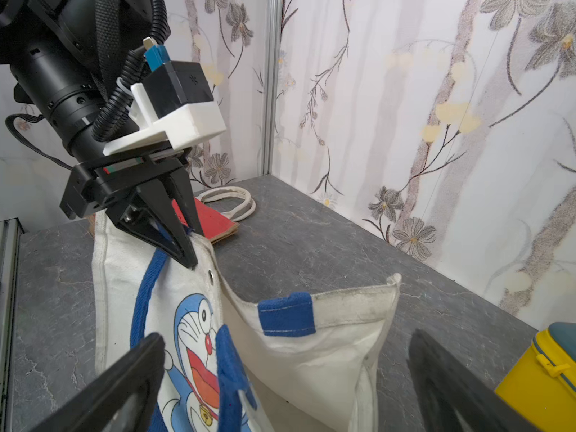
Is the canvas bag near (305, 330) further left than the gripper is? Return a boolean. false
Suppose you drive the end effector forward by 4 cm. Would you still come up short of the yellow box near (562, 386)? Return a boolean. true
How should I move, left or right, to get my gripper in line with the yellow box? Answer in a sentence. To grasp the yellow box, the jaws have to slide right.
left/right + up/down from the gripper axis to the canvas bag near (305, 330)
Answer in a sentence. The alignment correction needed for the canvas bag near (305, 330) in the end effector's frame is 1.6 cm to the right and 7.6 cm down.
